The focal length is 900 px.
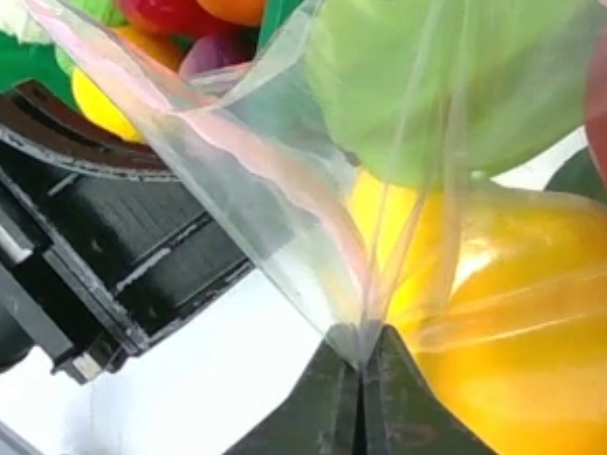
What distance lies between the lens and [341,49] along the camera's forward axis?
0.634ft

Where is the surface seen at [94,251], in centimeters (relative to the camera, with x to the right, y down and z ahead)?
(-6.9, 0.8, 30.7)

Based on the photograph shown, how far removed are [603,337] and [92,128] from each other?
0.698 feet

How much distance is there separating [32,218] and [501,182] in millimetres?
170

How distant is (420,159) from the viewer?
0.181 metres

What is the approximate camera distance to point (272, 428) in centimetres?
9.7

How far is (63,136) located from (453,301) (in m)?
0.181

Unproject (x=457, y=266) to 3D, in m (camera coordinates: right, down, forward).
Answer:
(0.031, 0.008, 0.177)

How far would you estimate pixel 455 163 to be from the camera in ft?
0.599

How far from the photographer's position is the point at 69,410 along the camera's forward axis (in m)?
0.699

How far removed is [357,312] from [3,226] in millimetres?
186

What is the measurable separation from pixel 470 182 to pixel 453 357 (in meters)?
0.036

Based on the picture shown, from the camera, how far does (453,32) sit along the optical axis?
19.1 cm

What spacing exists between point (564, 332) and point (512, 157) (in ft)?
0.127

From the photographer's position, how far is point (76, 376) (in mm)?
307

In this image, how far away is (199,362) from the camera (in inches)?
22.05

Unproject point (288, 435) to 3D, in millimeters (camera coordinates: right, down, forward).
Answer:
(-1, 22, 94)

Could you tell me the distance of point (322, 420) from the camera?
9.8 cm
